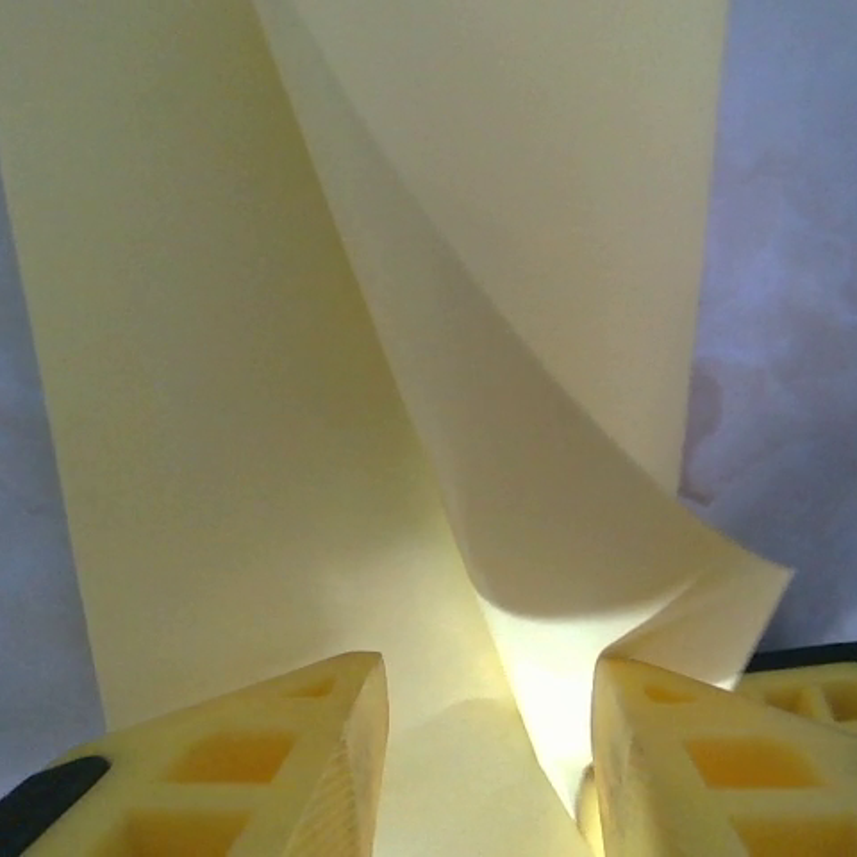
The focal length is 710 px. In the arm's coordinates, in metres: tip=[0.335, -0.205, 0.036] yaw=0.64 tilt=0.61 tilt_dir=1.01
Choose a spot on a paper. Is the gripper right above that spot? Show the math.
Paper: pixel (259, 507)
Going straight down, the gripper lands at: (415, 621)
Offset right in the image ≈ -0.023 m
Offset up in the image ≈ 0.023 m
Image right, in the arm's axes = (cos(yaw), sin(yaw)) = (cos(0.64), sin(0.64)) = (0.802, 0.597)
Image up, in the arm's axes = (-sin(yaw), cos(yaw)) = (-0.597, 0.802)
Move = offset right * image right + offset up * image up = -0.023 * (0.802, 0.597) + 0.023 * (-0.597, 0.802) = (-0.032, 0.005) m
Goal = tip + move = (0.335, -0.205) + (-0.032, 0.005) = (0.303, -0.200) m
Distance to move = sqrt((-0.032)^2 + 0.005^2) = 0.032 m
Lined up (within 0.02 m)? 0.032 >= 0.02, so no
